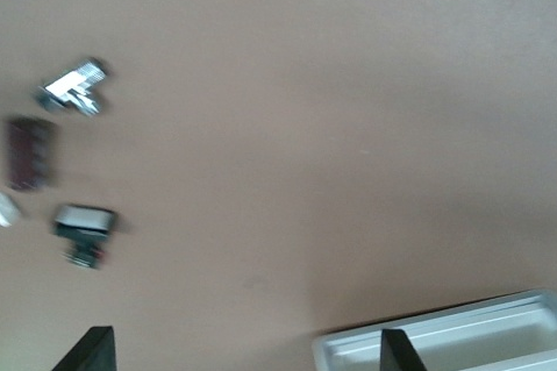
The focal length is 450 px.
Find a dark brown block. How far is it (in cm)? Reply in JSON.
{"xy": [28, 152], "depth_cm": 38.3}
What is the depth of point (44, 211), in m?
0.429
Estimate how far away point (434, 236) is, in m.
0.488
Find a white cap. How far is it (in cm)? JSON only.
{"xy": [84, 227], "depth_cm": 41.0}
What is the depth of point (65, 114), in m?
0.394
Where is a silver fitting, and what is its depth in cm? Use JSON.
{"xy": [75, 88], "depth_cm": 36.9}
